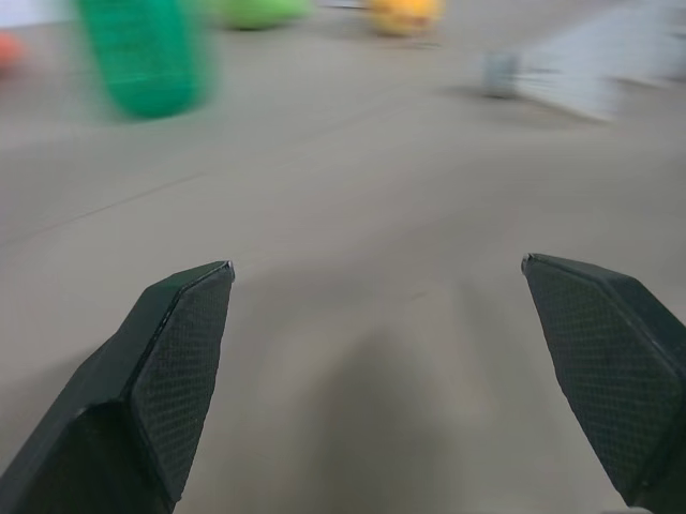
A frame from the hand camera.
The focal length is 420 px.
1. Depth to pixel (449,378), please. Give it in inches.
~4.6 inches
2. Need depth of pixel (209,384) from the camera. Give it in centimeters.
~8.3 centimeters
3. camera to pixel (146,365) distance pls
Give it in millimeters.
~60 millimeters
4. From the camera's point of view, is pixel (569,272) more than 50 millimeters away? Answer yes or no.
Yes
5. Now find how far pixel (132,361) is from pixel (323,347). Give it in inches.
~2.7 inches
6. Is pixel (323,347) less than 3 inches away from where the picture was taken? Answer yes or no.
No
